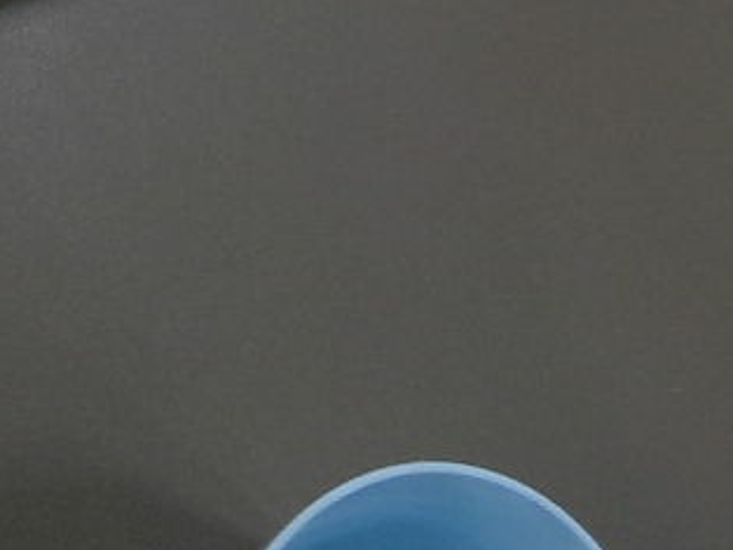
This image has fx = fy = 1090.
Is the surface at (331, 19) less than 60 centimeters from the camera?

Yep.

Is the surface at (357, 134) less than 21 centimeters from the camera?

Nope.

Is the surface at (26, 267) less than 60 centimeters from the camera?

Yep.

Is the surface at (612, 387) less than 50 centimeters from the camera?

Yep.

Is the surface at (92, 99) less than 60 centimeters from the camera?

Yep.

